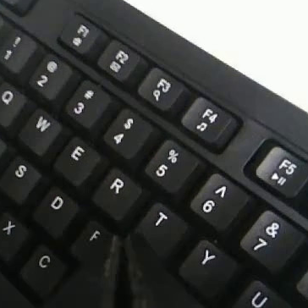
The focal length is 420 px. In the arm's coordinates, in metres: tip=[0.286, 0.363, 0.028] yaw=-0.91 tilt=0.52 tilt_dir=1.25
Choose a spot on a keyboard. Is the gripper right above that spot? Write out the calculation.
Keyboard: pixel (58, 127)
Where the gripper would land: (138, 273)
Offset right in the picture ≈ -0.032 m
Offset up in the picture ≈ 0.052 m
Picture right, in the arm's axes = (cos(yaw), sin(yaw)) = (cos(-0.91), sin(-0.91)) = (0.614, -0.790)
Picture up, in the arm's axes = (-sin(yaw), cos(yaw)) = (0.790, 0.614)
Move = offset right * picture right + offset up * picture up = -0.032 * (0.614, -0.790) + 0.052 * (0.790, 0.614) = (0.021, 0.057) m
Target = tip + move = (0.286, 0.363) + (0.021, 0.057) = (0.307, 0.420) m
Length of the move = sqrt(0.021^2 + 0.057^2) = 0.061 m
Lined up (within 0.02 m)? 0.061 >= 0.02, so no
